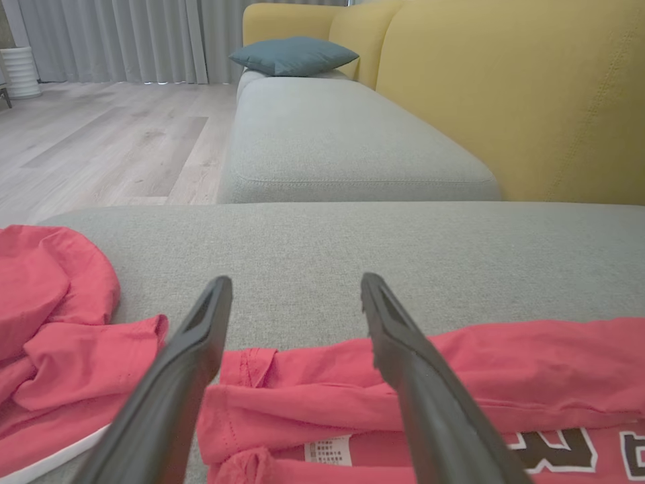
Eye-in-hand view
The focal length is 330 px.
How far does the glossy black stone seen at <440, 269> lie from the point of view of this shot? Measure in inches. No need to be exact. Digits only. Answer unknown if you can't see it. unknown
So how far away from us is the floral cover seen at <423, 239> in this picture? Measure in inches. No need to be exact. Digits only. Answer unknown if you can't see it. unknown
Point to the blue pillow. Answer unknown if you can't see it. <295, 55>
